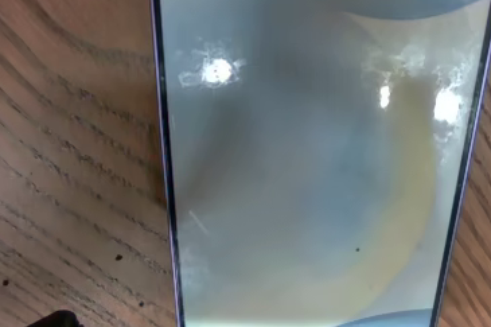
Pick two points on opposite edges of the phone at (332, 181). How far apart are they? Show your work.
Physical size ≈ 7.6 cm
Endpoints: (166, 181), (464, 181)
Apparent size = 464 - 166 = 298 px
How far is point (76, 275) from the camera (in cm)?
12.9
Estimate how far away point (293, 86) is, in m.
0.103
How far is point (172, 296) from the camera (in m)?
0.134
